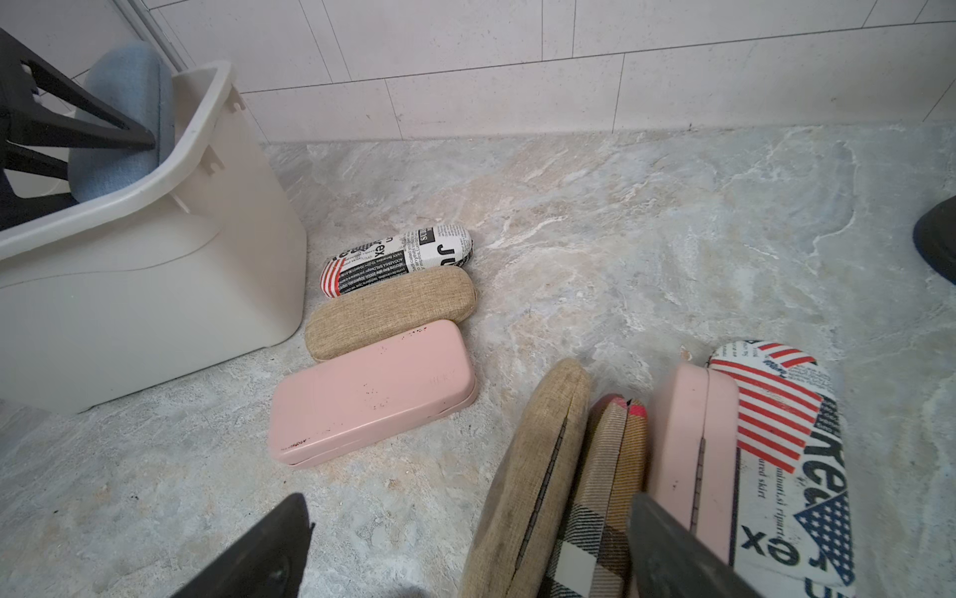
[request] If you want to line up with the tan case located at (534,466), is it a left or a right move? Reply in plain English.
[reply] Looks like right.
[request] how much do we translate the arm in the plane at right angles to the fingers to target the blue case located at (124,98)
Reply in plain English.
[reply] 250 mm to the left and 112 mm up.
[request] So how far away from us is the blue case located at (124,98) in this picture? Reply in plain English.
[reply] The blue case located at (124,98) sits about 245 mm away.
[request] if the hand moves 100 mm straight ahead, does it still fall short of the tan case located at (534,466)
Yes or no?
[reply] No.
